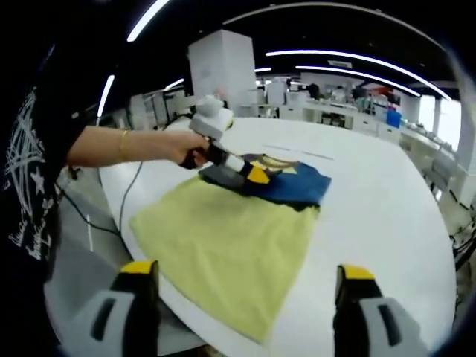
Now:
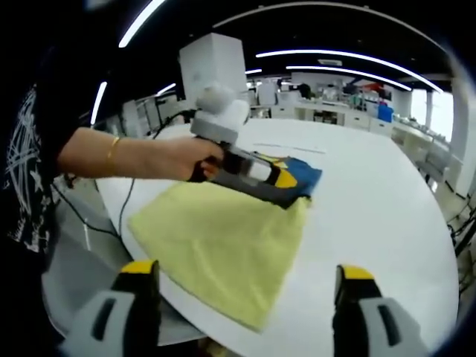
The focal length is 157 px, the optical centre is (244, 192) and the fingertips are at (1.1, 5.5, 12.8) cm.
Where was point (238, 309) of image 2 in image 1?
[240, 320]
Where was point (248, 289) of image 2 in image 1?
[250, 299]
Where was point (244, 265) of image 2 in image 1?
[247, 274]
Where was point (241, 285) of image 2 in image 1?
[243, 294]
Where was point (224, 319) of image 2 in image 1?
[226, 329]
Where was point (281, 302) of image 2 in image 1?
[284, 315]
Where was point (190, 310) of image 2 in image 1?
[190, 316]
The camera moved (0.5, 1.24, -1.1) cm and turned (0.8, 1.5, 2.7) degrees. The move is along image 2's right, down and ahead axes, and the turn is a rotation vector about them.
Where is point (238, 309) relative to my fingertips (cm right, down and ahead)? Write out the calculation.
Match in image 1: (240, 320)
Lens distortion: too large to triangulate
Estimated depth ≈ 15.2 cm
Right of the camera ≈ -0.8 cm
Down from the camera ≈ 14.3 cm
Offset = (right, down, depth) - fingertips = (-0.8, 14.3, 15.2) - (1.1, 5.5, 12.8) = (-1.9, 8.8, 2.4) cm
Between the fingers? no
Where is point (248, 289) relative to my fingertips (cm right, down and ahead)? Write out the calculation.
Match in image 1: (250, 299)
Lens distortion: too large to triangulate
Estimated depth ≈ 17.3 cm
Right of the camera ≈ 0.4 cm
Down from the camera ≈ 12.5 cm
Offset = (right, down, depth) - fingertips = (0.4, 12.5, 17.3) - (1.1, 5.5, 12.8) = (-0.7, 7.0, 4.5) cm
Between the fingers? no
